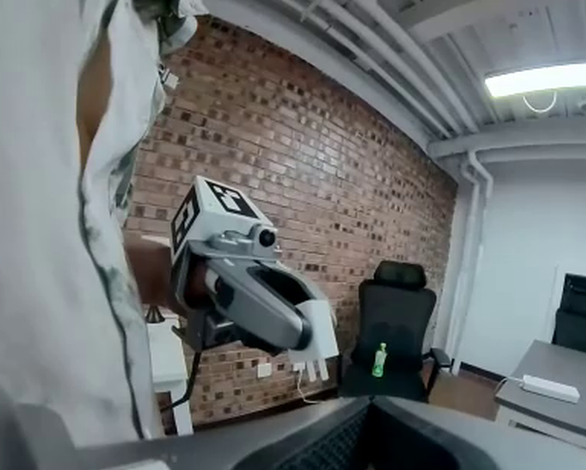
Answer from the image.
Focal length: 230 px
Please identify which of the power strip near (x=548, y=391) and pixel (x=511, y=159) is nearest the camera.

the power strip near (x=548, y=391)

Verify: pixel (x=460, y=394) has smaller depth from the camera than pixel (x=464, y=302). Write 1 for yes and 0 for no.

1

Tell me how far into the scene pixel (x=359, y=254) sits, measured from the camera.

162 cm

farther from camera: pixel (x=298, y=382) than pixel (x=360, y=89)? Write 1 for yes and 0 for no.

0

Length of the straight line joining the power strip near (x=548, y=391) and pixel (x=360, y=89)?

204 cm

